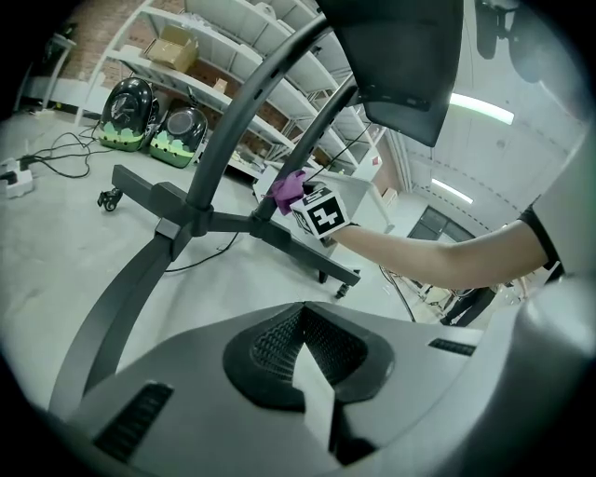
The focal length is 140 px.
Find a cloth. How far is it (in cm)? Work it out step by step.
Pixel: (287, 189)
Endpoints: (275, 202), (304, 181)
Apparent size = √((304 − 275)² + (202 − 181)²) = 36 px
Actual size ≈ 9.1 cm
Depth = focal length × actual size ÷ apparent size = 140 × 9.1 ÷ 36 = 35.4 cm
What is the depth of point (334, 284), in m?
0.631
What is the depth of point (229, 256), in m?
0.389
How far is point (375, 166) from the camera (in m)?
2.111
